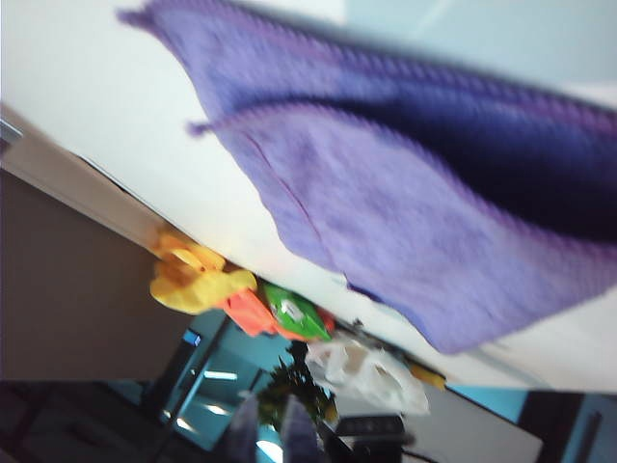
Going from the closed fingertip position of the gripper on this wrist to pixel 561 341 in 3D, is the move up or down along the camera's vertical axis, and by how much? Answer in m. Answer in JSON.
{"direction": "down", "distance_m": 0.030}

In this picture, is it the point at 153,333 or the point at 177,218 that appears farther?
the point at 153,333

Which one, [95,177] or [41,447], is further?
[41,447]

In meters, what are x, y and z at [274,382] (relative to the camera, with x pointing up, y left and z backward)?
(-0.357, 0.093, -1.031)

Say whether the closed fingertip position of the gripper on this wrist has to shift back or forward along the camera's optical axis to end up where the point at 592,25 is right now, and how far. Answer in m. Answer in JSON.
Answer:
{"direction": "back", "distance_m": 0.022}

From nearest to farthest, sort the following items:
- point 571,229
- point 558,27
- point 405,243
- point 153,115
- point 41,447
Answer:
1. point 558,27
2. point 571,229
3. point 405,243
4. point 153,115
5. point 41,447

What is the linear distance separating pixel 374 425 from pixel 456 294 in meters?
0.241

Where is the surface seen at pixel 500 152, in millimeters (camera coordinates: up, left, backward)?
(19, -47, -110)

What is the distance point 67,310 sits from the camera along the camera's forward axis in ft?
2.478

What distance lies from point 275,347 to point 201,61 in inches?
146.81

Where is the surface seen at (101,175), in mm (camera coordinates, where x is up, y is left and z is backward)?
(83, 321, -666)

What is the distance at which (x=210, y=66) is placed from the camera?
137 mm

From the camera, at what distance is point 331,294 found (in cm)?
59.3

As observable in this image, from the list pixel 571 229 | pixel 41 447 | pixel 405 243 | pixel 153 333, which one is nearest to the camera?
pixel 571 229

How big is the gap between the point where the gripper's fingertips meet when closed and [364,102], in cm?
7.6

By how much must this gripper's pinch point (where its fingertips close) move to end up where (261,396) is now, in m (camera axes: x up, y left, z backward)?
(-0.349, 0.112, -0.923)

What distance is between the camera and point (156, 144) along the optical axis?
29.7 centimetres

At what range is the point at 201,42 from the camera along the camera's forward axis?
5.15 inches

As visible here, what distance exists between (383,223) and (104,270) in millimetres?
736

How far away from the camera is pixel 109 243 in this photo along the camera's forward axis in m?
0.781

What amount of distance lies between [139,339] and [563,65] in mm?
1068

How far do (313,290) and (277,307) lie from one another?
0.199 meters

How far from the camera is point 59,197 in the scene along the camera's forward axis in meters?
0.615

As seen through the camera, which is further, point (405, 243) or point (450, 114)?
point (405, 243)

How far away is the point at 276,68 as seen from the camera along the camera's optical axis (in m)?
0.119

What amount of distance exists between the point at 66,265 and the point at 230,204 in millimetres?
489

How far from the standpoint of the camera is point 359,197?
7.18 inches
